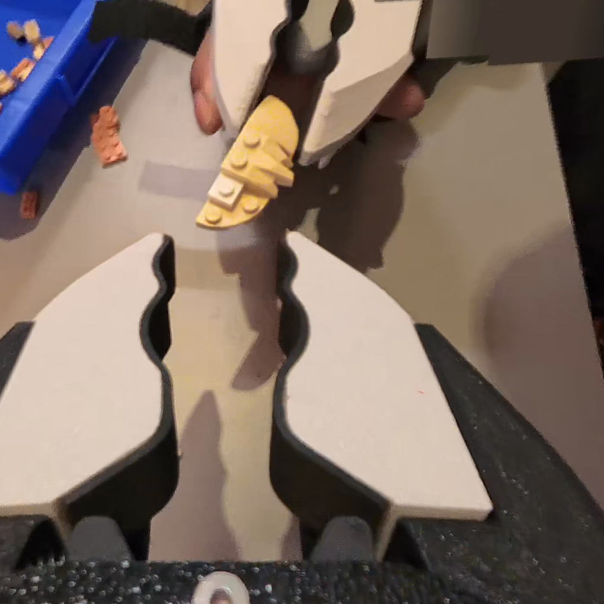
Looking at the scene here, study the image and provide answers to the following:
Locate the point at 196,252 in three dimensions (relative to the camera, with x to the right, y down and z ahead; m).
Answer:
(-0.062, -0.029, 0.262)

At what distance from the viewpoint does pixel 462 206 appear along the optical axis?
29.5cm

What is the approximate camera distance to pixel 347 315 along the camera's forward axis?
9.8 centimetres

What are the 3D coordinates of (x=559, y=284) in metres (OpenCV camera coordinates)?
(0.134, -0.011, 0.283)

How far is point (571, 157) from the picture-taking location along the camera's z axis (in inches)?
12.42

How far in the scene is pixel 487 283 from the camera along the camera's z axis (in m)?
0.278

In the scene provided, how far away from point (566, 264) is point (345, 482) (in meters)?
0.263

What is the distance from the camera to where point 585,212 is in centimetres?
30.0

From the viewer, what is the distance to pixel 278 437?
0.074m

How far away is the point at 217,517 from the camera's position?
214mm

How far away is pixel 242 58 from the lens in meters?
0.144

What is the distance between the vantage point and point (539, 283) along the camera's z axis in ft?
0.925

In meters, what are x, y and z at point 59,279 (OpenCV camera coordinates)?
(-0.135, -0.013, 0.244)
